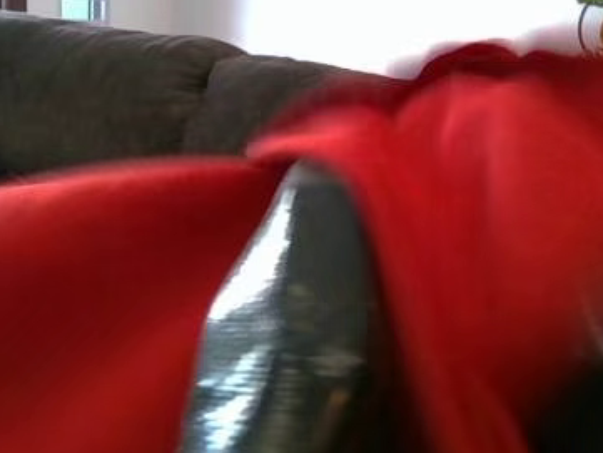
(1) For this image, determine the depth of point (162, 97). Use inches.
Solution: 30.1in
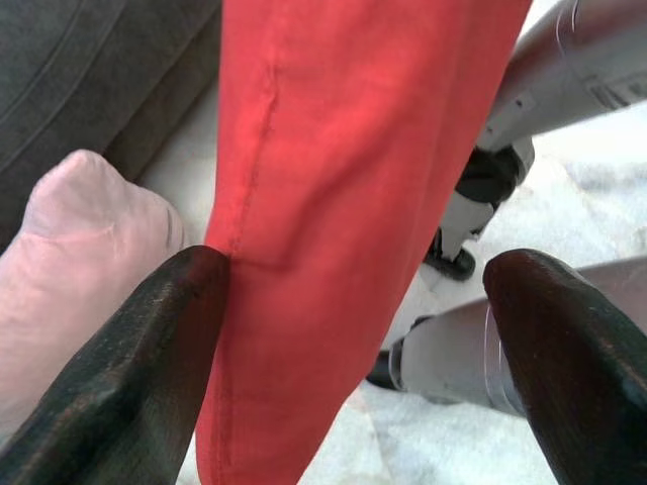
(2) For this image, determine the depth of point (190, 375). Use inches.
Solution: 2.9in
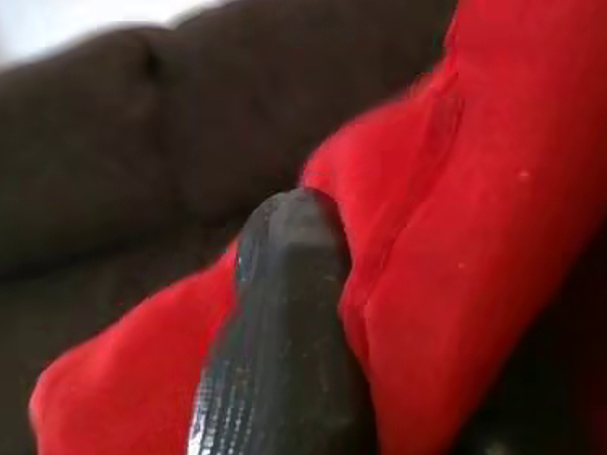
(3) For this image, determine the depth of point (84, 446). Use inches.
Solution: 3.9in
